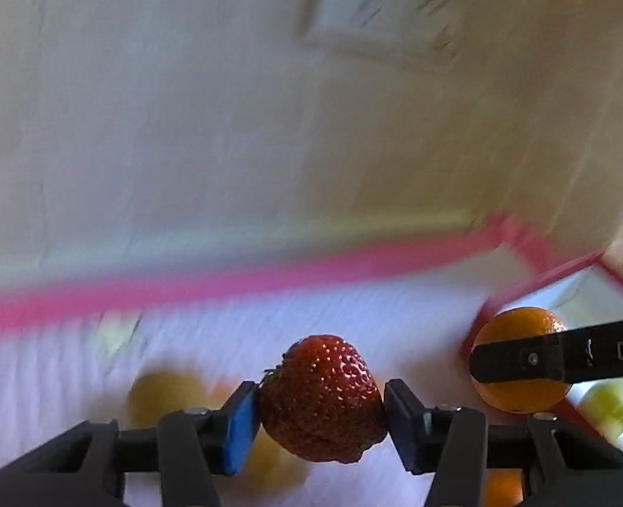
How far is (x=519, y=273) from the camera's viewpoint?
47.6 centimetres

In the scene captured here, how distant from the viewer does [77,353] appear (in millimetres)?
270

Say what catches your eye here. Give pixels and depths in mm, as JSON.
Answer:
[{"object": "red strawberry", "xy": [321, 399], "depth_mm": 127}]

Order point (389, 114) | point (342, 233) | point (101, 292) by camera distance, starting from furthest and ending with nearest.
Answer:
point (342, 233) → point (389, 114) → point (101, 292)

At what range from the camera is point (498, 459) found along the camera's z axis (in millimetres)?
87

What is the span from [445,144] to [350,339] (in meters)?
0.260

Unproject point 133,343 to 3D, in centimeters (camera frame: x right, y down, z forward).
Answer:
(-13.0, 6.3, 29.3)

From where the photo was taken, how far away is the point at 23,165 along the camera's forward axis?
0.259 metres

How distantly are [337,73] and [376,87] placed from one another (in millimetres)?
47

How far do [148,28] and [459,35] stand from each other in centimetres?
29.6

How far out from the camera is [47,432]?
217mm

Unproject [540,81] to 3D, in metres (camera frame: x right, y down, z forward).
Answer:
(0.279, -0.219, 0.455)

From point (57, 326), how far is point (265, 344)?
0.531 feet

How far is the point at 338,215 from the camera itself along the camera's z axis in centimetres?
45.4

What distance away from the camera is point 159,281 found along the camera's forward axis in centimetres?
35.3

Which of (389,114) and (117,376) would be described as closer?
(117,376)

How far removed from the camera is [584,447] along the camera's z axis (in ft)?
0.237

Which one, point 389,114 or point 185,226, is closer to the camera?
point 185,226
